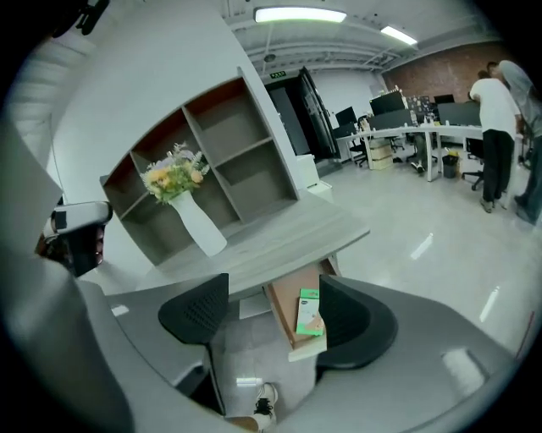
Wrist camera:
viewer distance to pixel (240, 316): 23 in
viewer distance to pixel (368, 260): 32 in
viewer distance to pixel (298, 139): 129 in
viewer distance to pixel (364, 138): 74 in
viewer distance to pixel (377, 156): 74 in
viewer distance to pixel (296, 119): 120 in
